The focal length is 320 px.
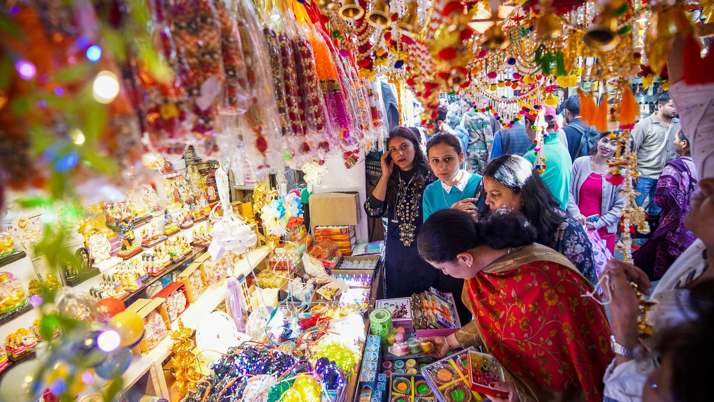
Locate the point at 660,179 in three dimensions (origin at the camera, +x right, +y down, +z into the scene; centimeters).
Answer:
(264, -19, 276)

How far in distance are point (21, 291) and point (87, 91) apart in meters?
1.44

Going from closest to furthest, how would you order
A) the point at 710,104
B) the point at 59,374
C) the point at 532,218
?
the point at 59,374, the point at 710,104, the point at 532,218

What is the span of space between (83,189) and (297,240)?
8.26ft

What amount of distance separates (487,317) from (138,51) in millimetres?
1703

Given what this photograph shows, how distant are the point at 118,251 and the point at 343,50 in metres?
1.78

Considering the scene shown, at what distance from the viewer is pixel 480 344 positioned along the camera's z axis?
176cm

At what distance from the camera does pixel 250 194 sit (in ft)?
9.59

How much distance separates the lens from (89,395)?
1.16 metres

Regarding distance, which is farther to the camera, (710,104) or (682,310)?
(710,104)

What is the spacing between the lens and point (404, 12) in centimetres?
106

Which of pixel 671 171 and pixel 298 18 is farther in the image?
pixel 671 171

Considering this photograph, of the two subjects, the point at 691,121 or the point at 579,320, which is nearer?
the point at 691,121

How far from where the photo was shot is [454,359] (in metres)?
1.58

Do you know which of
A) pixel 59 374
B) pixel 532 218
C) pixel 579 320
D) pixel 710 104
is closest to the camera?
pixel 59 374

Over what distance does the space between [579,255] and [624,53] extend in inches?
44.6

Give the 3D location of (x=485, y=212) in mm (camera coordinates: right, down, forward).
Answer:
(773, 69, 1902)

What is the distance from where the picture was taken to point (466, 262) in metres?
1.50

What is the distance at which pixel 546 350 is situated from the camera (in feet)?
4.39

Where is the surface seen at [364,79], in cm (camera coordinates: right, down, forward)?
(4, -60, 156)

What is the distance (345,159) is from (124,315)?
0.97 meters

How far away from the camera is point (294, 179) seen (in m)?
3.28

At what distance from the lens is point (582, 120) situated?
37.0 inches
